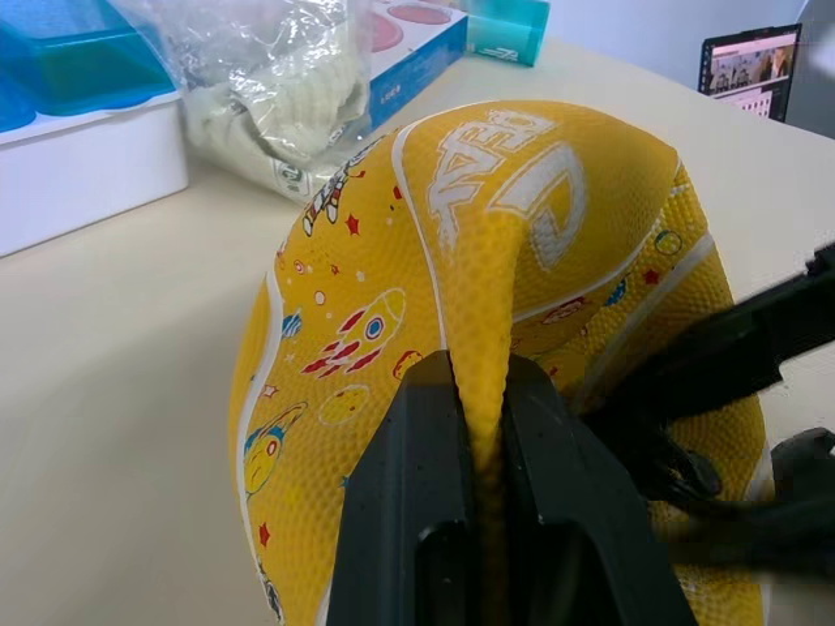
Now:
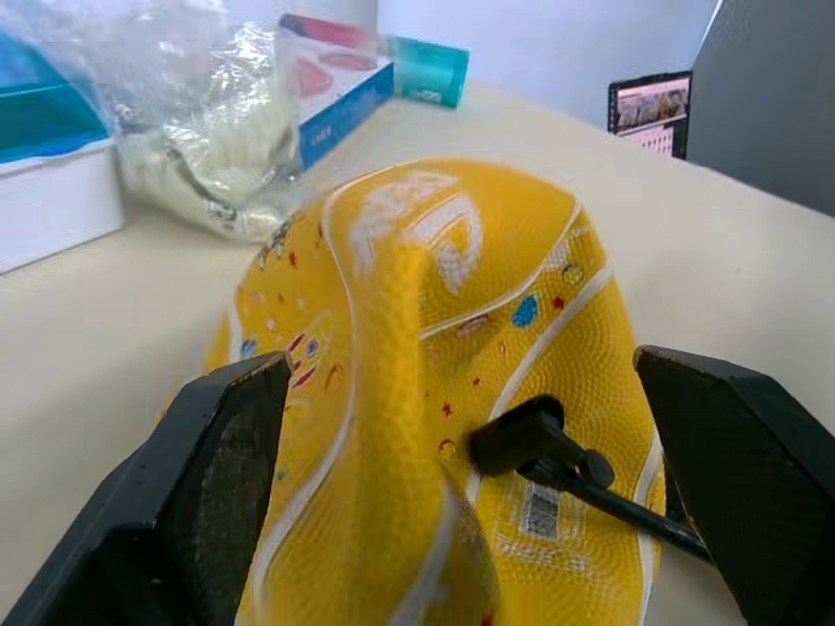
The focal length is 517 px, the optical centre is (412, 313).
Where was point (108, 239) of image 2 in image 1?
[173, 198]
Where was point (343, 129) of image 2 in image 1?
[414, 88]
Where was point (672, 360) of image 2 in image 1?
on the gripper
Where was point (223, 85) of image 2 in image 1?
[292, 33]
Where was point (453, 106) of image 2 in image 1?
[530, 65]
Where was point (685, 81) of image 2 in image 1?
[792, 37]
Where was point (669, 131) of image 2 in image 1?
[768, 94]
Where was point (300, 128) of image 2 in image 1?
[370, 84]
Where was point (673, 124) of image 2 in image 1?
[773, 87]
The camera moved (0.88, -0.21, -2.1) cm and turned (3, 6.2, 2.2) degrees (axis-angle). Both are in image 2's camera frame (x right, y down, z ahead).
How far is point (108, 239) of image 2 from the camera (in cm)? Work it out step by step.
Same point in image 1: (173, 198)
Lens distortion: small
Corrected for the turn = (173, 198) rotated by (-3, -6.2, -2.2) degrees = (100, 231)
Disparity in x = 100 - 108 = -8 px, too small to triangulate
Depth by eye ≈ 32.9 cm
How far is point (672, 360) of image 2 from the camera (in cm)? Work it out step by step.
Same point in image 1: it moves with the camera, so can't triangulate
Depth by eye ≈ 9.0 cm
